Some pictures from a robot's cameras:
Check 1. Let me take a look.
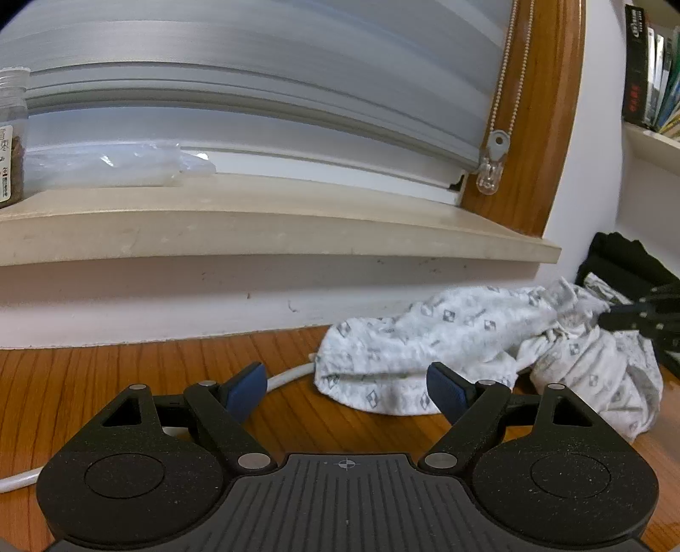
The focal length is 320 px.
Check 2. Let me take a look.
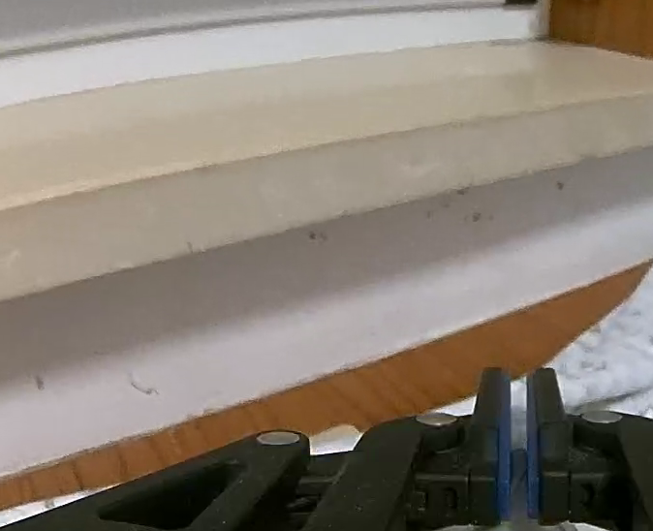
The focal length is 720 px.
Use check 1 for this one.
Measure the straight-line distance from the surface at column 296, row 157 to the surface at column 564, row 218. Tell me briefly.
roughly 17.1 in
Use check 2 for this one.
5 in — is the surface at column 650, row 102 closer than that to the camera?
nope
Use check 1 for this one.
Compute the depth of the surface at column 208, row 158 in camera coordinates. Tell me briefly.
It's 9.3 in away.
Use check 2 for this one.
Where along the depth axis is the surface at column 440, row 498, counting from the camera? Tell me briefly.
Estimated at 3.7 in.
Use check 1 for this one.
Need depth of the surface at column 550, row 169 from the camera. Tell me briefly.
Roughly 13.5 in from the viewpoint.
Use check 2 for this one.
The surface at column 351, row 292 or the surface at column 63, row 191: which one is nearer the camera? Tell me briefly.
Pretty sure it's the surface at column 63, row 191.
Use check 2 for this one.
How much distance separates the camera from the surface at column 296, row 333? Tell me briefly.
Looks like 11.3 in.
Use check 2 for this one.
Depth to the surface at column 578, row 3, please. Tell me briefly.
The camera is 14.8 in from the surface at column 578, row 3.
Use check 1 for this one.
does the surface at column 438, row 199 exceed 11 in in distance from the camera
yep
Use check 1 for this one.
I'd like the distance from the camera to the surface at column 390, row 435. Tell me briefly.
Estimated at 7.2 in.
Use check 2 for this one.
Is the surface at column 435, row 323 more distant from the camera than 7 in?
yep
